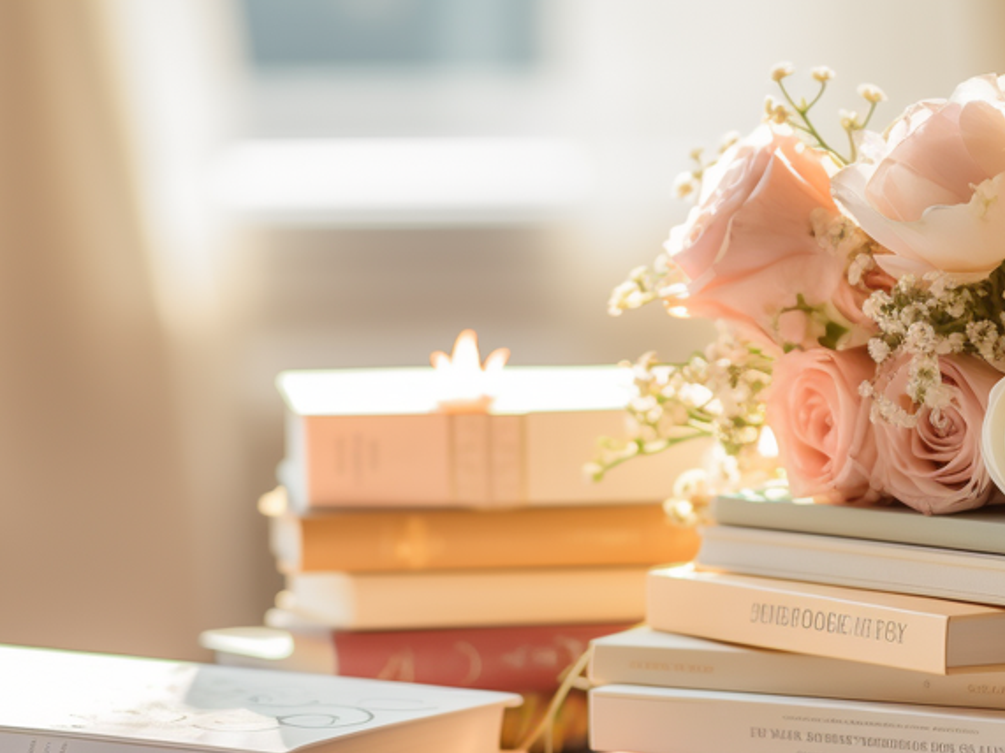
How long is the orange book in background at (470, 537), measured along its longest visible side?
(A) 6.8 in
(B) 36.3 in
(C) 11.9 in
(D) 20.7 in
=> A
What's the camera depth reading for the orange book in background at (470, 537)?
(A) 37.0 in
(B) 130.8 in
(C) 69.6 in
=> A
